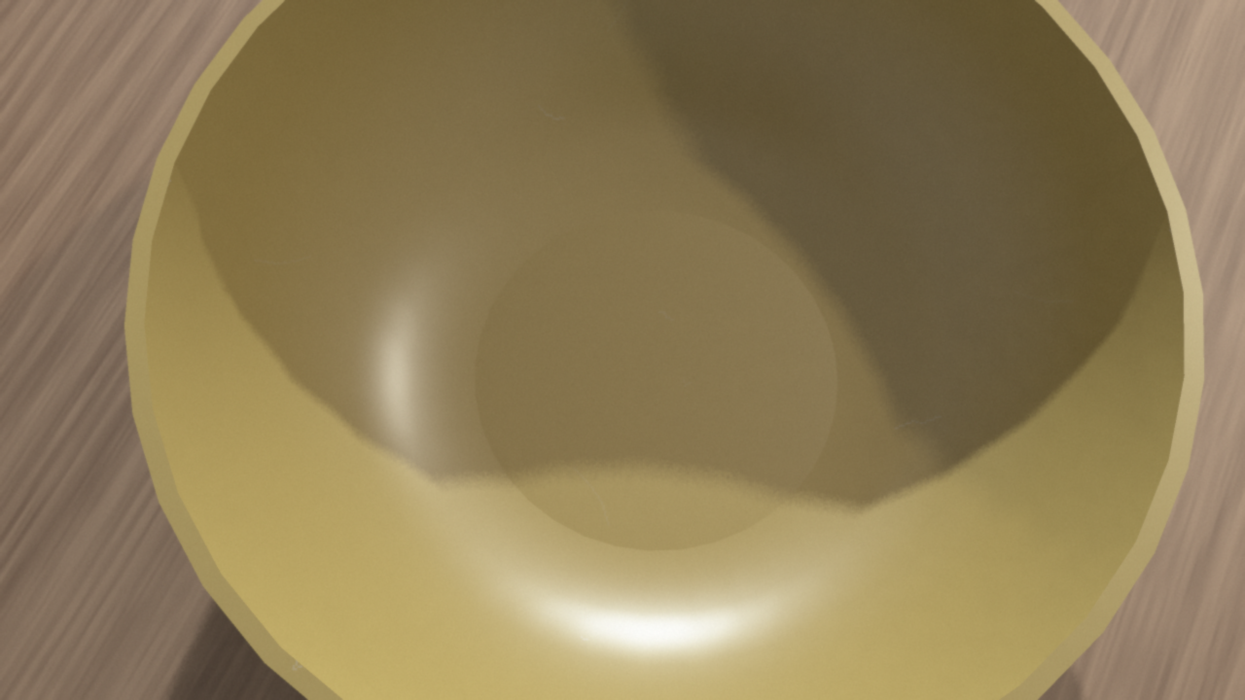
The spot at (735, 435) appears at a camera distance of 260 mm.
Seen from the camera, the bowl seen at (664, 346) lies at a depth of 267 mm.
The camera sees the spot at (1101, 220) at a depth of 239 mm.
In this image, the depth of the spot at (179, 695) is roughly 246 mm.
